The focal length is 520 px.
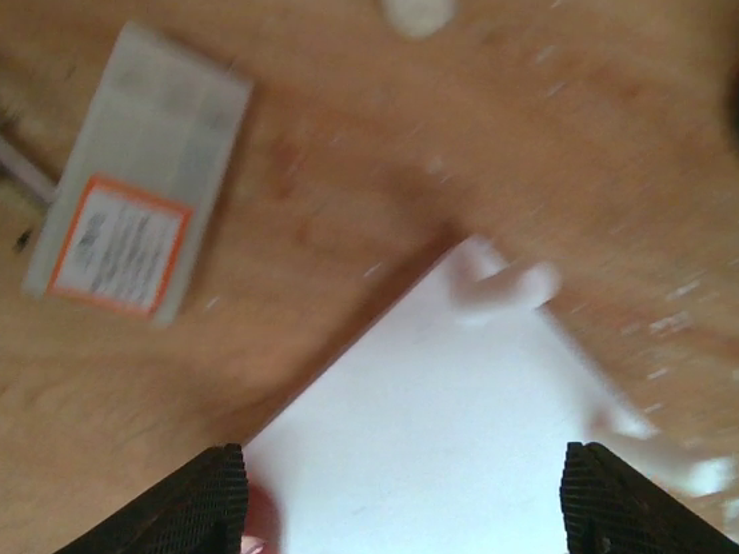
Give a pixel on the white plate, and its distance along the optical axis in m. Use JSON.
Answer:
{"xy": [432, 414], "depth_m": 0.201}

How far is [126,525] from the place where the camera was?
65mm

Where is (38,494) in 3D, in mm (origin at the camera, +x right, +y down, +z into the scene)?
(-120, 79, 191)

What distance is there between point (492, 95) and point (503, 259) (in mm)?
77

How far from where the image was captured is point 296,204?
0.22 metres

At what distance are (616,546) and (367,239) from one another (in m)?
0.17

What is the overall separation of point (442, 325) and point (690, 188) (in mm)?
150

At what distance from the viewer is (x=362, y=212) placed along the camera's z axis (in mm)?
223

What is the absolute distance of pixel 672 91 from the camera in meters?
0.25

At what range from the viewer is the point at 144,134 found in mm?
189

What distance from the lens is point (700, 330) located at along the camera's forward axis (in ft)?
0.78

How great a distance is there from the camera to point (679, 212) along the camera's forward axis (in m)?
0.24

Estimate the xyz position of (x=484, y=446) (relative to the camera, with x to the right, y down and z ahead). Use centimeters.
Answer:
(4.6, 6.7, 20.2)

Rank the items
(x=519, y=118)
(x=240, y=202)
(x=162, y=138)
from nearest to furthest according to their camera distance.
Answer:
(x=162, y=138) < (x=240, y=202) < (x=519, y=118)

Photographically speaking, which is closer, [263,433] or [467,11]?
[263,433]

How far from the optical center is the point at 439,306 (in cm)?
20.6

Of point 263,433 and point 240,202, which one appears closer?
point 263,433
